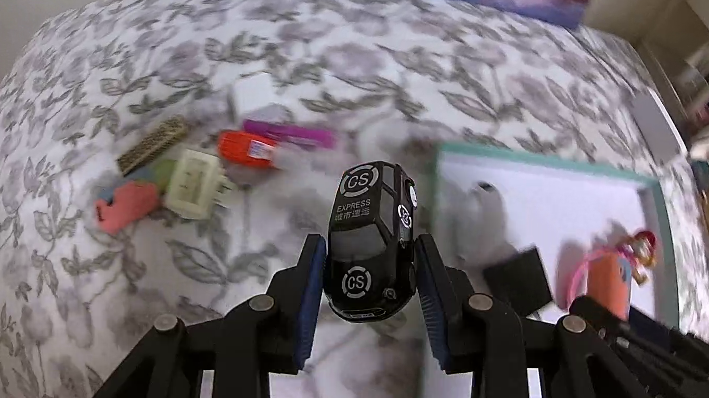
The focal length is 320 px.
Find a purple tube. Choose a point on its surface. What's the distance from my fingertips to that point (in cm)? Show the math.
Where the fingertips would meet: pixel (365, 244), depth: about 13.1 cm
Purple tube: pixel (303, 136), depth: about 26.6 cm
Forward = object depth - fingertip depth = 26.6 - 13.1 = 13.5 cm
Right of the fingertips: about -5.3 cm
Down from the fingertips: about -5.6 cm
Distance = sqrt(forward^2 + right^2 + down^2) = sqrt(13.5^2 + (-5.3)^2 + (-5.6)^2) = 15.5 cm
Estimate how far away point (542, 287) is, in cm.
20.2
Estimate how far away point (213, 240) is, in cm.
23.0
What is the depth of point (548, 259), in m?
0.240
